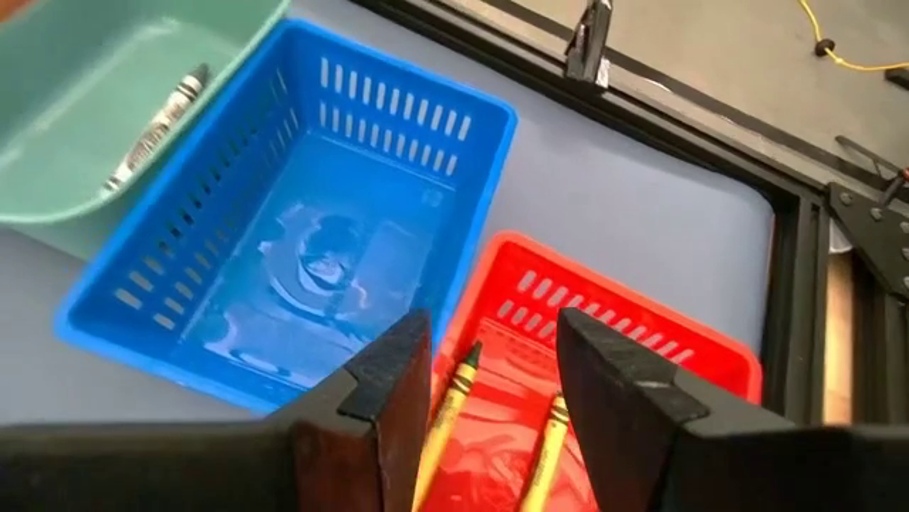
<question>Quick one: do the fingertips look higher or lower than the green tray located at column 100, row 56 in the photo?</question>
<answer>In the photo, the fingertips appear lower than the green tray located at column 100, row 56.</answer>
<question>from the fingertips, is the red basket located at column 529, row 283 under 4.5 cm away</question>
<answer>No.</answer>
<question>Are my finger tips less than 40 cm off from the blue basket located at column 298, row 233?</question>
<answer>Yes.</answer>
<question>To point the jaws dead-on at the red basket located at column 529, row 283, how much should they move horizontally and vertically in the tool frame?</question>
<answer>It's 2.1 cm right and 2.3 cm down.</answer>
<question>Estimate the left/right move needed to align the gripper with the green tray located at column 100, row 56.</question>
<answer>It comes to 19.0 cm left.</answer>
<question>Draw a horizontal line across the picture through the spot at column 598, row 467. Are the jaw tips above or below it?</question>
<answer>The jaw tips appear above the spot at column 598, row 467 in the picture.</answer>
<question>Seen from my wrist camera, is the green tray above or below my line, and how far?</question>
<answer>Looks like 6.8 cm up.</answer>
